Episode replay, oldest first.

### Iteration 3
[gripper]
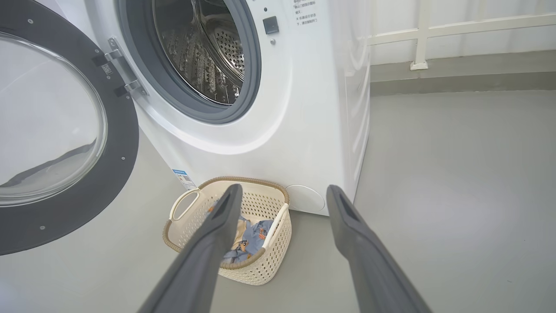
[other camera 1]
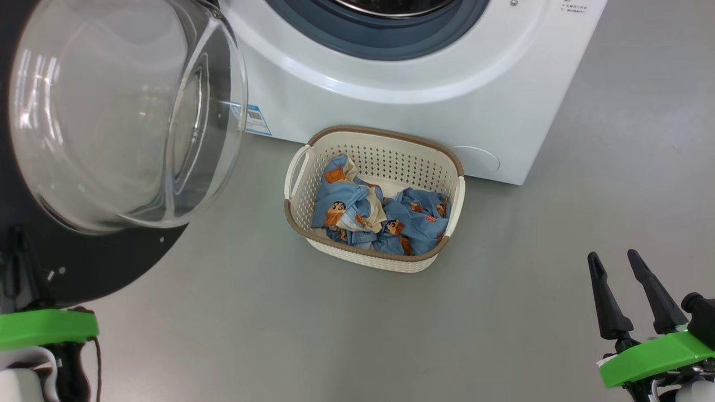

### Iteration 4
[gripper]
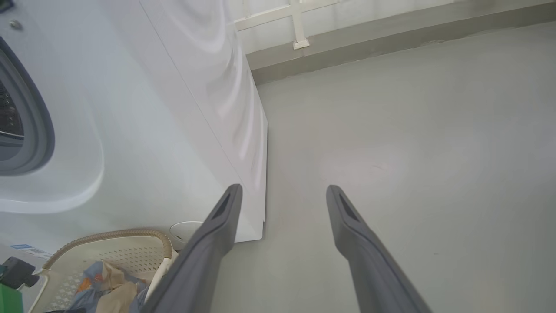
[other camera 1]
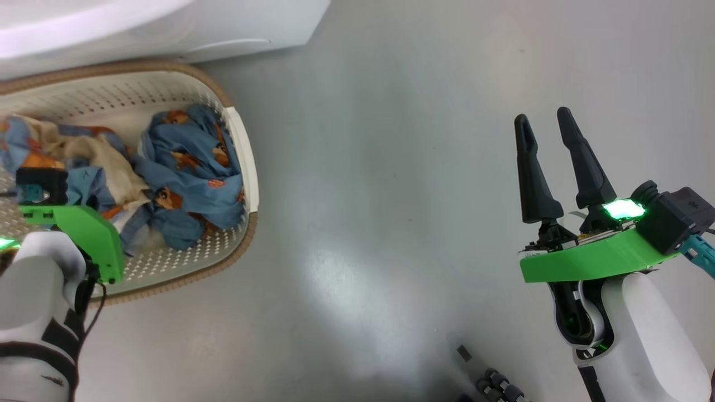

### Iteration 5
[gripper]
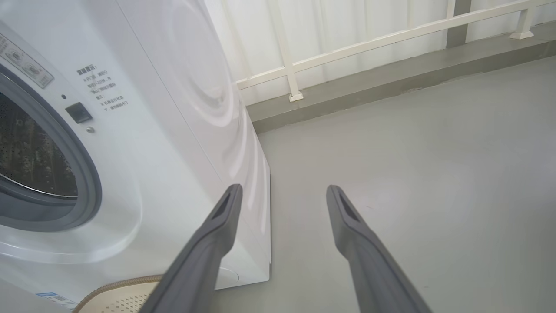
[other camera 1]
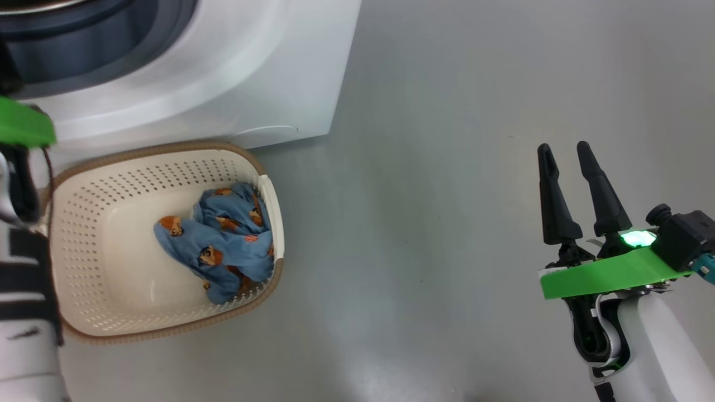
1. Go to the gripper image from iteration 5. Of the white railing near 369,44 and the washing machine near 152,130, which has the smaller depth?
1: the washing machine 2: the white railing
1
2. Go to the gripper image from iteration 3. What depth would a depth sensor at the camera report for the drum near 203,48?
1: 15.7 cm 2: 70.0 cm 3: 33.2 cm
2
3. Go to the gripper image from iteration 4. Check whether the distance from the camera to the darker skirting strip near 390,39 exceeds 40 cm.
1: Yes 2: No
1
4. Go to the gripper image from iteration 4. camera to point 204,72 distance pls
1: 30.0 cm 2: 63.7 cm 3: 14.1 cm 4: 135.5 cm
1
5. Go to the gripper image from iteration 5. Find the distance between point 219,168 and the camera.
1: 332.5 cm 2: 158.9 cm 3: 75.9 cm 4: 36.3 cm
4
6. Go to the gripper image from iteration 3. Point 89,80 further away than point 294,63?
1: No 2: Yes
2
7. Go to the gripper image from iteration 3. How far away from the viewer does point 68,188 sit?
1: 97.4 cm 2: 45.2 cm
2
